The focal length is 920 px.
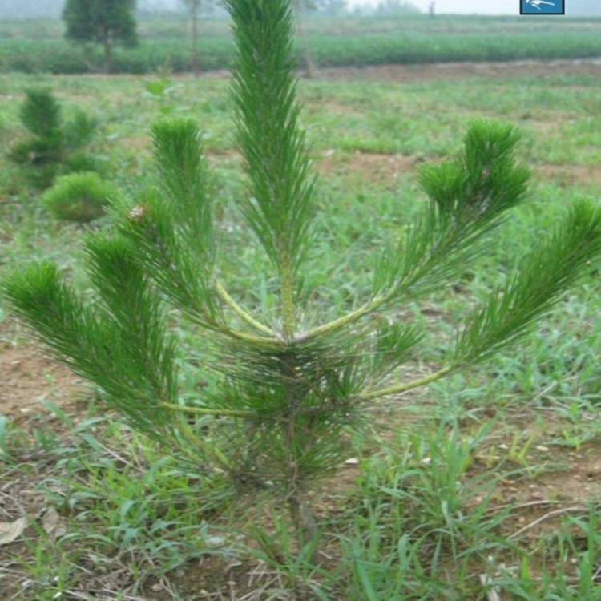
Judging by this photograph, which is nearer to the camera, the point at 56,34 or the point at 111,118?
the point at 111,118

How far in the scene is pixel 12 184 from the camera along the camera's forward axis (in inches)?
201

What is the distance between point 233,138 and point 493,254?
2305 mm

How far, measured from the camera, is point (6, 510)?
2.05 metres

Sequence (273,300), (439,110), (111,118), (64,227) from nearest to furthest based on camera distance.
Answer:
1. (273,300)
2. (64,227)
3. (111,118)
4. (439,110)

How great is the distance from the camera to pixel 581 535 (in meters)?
1.86

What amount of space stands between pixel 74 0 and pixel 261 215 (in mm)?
7715

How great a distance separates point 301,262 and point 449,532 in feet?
2.24

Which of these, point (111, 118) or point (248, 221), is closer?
point (248, 221)

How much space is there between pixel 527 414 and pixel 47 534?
1245 millimetres

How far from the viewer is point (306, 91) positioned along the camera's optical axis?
37.1ft

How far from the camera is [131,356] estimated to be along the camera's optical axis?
147cm

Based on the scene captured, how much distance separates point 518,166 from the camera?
1488 mm

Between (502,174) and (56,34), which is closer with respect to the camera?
(502,174)

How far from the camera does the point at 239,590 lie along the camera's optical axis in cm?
177

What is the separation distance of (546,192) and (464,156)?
9.74ft

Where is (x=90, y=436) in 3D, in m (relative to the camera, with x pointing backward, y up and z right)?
(-2.27, -0.34, -0.52)

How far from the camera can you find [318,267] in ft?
11.3

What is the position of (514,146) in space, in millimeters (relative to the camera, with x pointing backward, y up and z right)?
(-1451, 245, 339)

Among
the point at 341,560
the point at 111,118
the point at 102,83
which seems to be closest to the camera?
the point at 341,560

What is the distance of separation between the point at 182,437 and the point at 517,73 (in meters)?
15.6

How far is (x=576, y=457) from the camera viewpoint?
2191 millimetres

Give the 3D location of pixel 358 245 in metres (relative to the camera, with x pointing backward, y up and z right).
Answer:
(-3.81, 0.23, 0.24)
